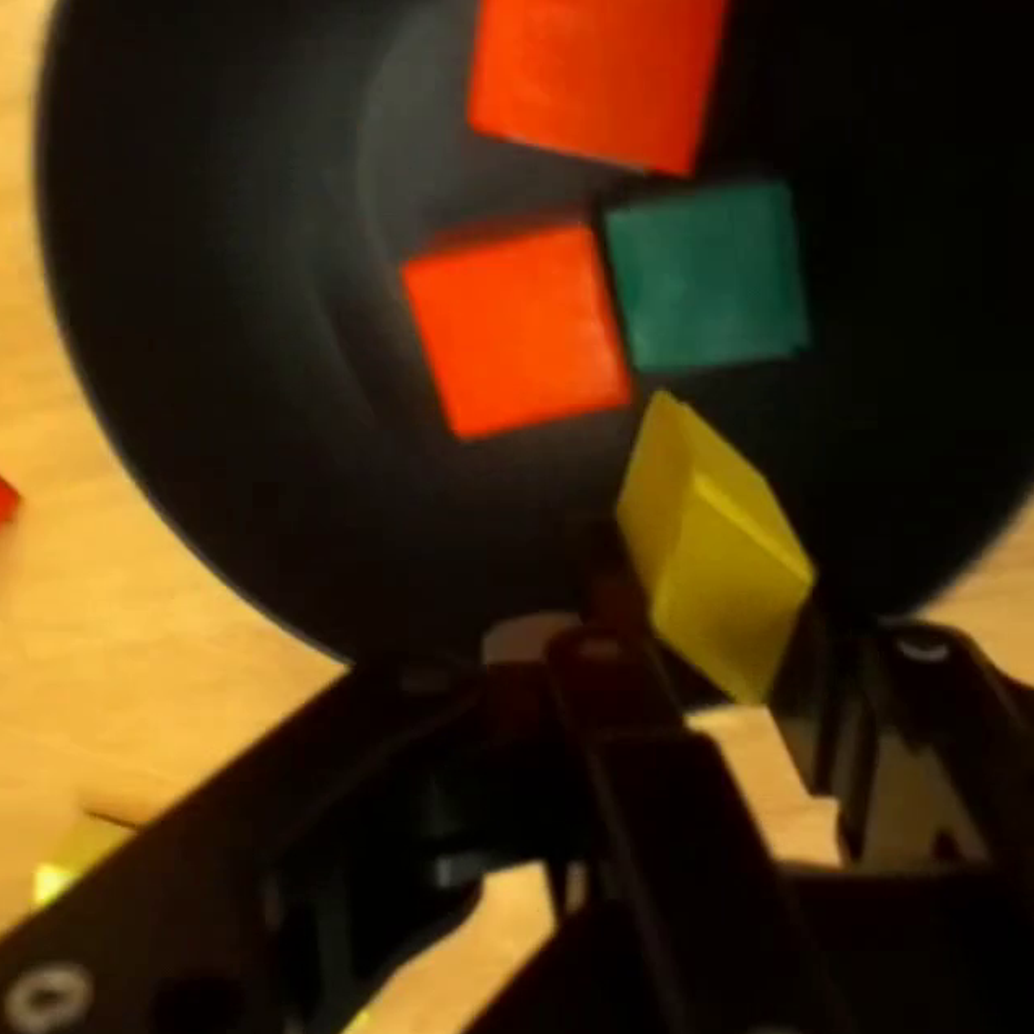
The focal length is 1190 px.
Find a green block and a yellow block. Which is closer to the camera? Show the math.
Green block: pixel (707, 274), depth ≈ 22.1 cm
Yellow block: pixel (723, 551), depth ≈ 15.1 cm
Compare the depths: 15.1 < 22.1
Closer: yellow block
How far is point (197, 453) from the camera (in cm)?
22.7
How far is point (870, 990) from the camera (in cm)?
8.3
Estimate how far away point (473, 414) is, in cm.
23.6
